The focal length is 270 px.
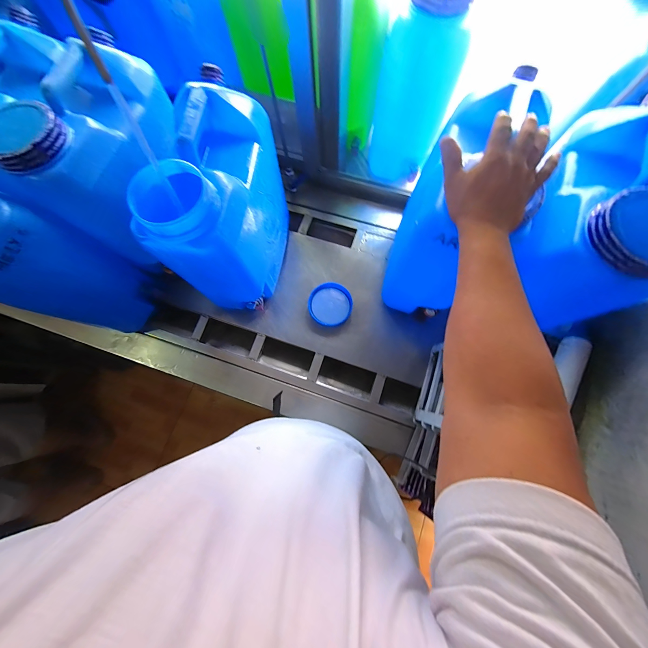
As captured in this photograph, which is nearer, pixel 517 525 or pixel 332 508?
pixel 517 525

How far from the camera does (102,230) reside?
1.740ft

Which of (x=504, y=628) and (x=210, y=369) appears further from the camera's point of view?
(x=210, y=369)

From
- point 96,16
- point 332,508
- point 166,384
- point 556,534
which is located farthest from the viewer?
point 166,384

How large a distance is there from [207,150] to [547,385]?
1.916 ft

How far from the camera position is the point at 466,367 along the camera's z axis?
256mm

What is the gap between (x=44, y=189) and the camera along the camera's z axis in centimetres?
43.7

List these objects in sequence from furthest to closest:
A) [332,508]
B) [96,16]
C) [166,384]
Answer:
[166,384] → [96,16] → [332,508]

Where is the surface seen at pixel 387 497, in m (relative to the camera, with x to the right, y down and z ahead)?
(0.084, 0.229, 0.361)

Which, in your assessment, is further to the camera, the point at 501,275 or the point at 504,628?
the point at 501,275

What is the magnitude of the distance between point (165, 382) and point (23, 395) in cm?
45.8

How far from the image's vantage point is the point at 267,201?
56.7cm

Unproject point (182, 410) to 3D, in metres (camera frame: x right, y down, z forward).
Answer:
(-0.654, 0.401, 1.264)

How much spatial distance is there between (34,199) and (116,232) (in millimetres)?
128

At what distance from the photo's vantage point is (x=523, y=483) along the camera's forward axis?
0.171 m

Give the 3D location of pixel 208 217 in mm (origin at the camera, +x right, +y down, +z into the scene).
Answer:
(-173, -159, 408)

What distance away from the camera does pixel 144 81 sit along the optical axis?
20.21 inches

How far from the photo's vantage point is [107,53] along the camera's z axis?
0.470m

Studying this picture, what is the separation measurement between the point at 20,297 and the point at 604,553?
782 mm

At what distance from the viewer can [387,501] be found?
355 mm

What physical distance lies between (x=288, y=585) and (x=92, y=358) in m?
1.366

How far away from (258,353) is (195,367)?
0.556ft

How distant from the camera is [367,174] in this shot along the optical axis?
0.885 meters
